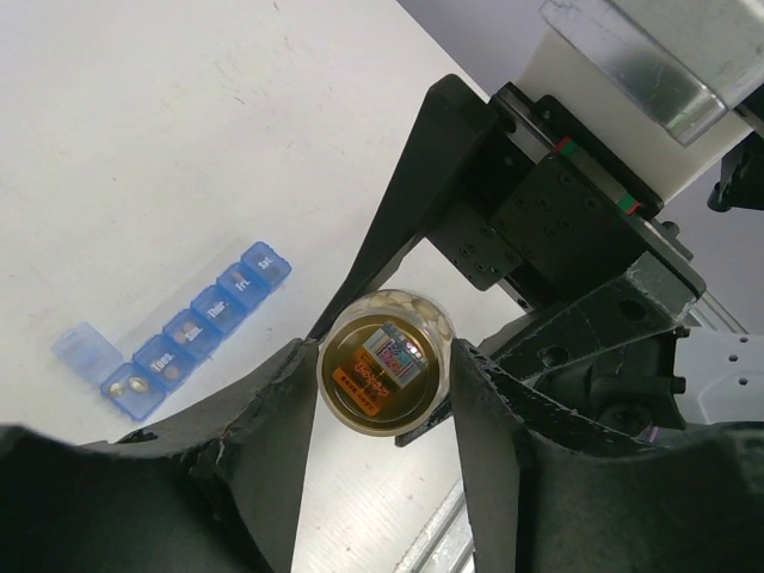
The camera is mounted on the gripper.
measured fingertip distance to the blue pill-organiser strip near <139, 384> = 26.3cm
